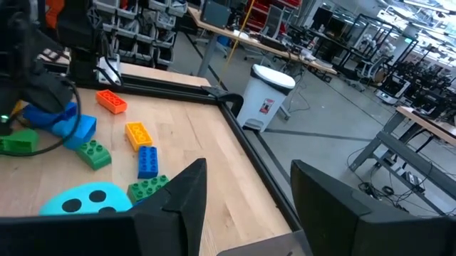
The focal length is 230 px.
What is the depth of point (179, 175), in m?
0.09
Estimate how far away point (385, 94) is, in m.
5.58
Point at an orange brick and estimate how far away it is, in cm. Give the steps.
Location: (110, 100)
Edges: (98, 92), (124, 110)
Apparent size = sqrt((124 - 98)^2 + (110 - 92)^2) = 32 px
True size ≈ 7.3 cm
Distance = focal length * true size / apparent size = 230 * 7.3 / 32 = 52.5 cm
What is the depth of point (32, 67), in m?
0.27
